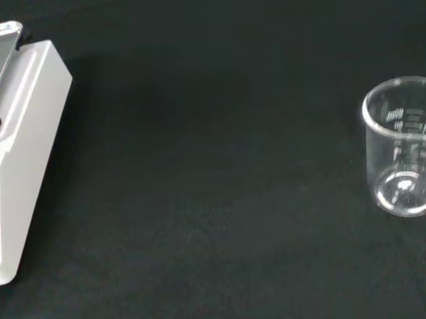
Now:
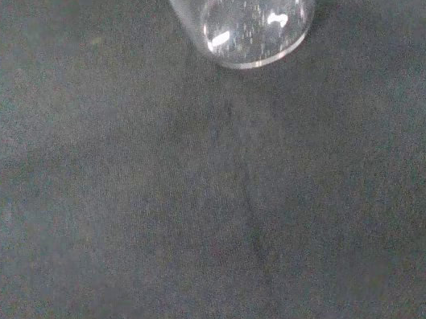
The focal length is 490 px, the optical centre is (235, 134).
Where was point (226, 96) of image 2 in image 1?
[397, 231]
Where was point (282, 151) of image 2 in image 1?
out of view
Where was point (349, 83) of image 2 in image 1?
out of view
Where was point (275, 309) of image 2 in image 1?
out of view
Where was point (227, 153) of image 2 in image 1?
[404, 265]
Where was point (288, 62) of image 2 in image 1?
out of view
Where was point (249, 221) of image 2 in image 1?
[425, 304]
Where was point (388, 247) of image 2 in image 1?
out of view
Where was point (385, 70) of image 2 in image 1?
out of view
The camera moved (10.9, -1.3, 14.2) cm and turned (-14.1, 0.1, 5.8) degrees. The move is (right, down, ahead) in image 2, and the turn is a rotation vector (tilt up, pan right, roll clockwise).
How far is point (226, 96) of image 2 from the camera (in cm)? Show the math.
In image 1: (397, 231)
Lens distortion: small
Corrected for the turn = (397, 231) rotated by (14.1, -0.1, -5.8) degrees = (397, 93)
Disparity in x = 397 - 226 = 171 px
Pixels from centre = 397 - 235 = 162 px
Depth = (focal length × move right - pixels from centre × move ahead) / disparity = (490 × 10.9 - 162 × 14.2) / 171 = (5341 - 2300.4) / 171 = 3040.6 / 171 = 17.8 cm
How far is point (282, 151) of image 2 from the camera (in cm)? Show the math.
In image 1: out of view, so can't triangulate
Estimated depth ≈ 16.4 cm
